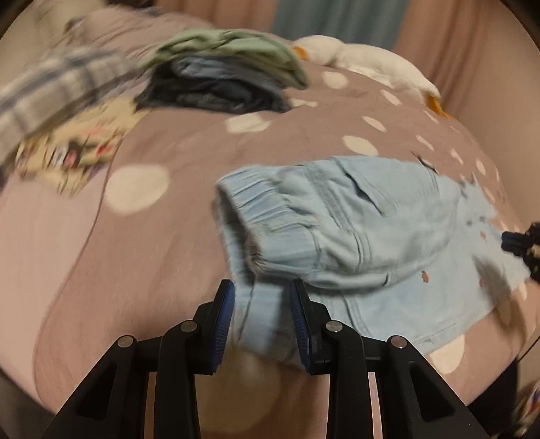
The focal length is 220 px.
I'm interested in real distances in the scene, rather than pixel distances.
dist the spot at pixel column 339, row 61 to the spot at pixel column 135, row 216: 36.4 inches
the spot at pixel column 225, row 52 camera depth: 10.1 inches
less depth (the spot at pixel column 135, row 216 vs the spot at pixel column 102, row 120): The spot at pixel column 135, row 216
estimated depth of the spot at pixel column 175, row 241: 6.2 inches
